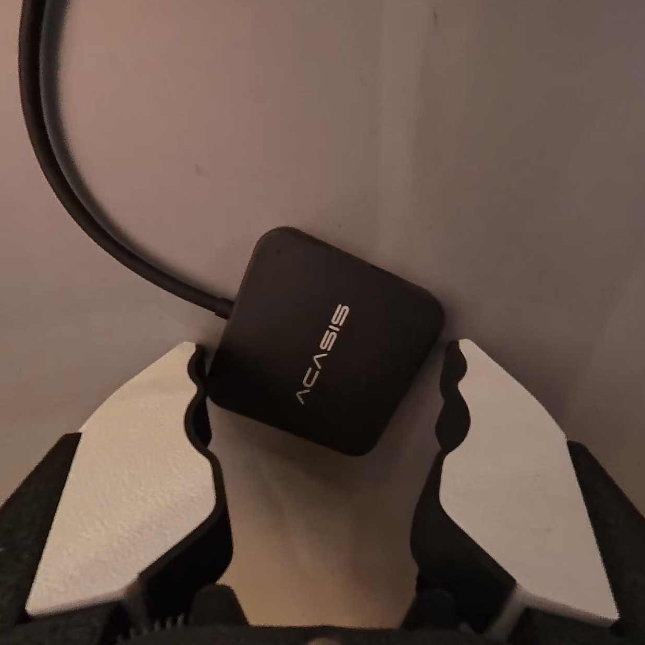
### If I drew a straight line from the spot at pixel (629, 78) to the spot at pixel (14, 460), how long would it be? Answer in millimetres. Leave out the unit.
234

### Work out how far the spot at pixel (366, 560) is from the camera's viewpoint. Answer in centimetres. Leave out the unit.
16.7

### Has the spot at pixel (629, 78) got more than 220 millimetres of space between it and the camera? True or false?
False.

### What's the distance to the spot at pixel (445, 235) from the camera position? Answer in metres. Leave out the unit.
0.132

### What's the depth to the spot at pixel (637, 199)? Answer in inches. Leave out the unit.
5.0

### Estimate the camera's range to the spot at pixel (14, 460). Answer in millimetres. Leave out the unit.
156

